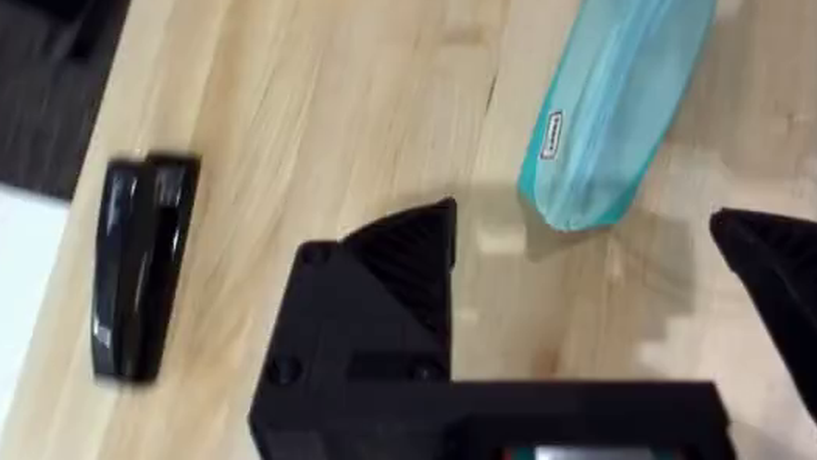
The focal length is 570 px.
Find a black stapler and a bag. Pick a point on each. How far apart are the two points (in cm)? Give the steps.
Black stapler: pixel (142, 261), depth ≈ 41.3 cm
Bag: pixel (625, 72), depth ≈ 32.1 cm
Difference in the image plane ≈ 34.7 cm
Depth difference = 41.3 − 32.1 = 9.2 cm
Straight-line distance = √(difference in the image plane² + depth difference²) = √(34.7² + 9.2²) = 35.9 cm
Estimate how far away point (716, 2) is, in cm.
41.1
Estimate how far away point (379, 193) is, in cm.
42.9
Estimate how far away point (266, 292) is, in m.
0.432
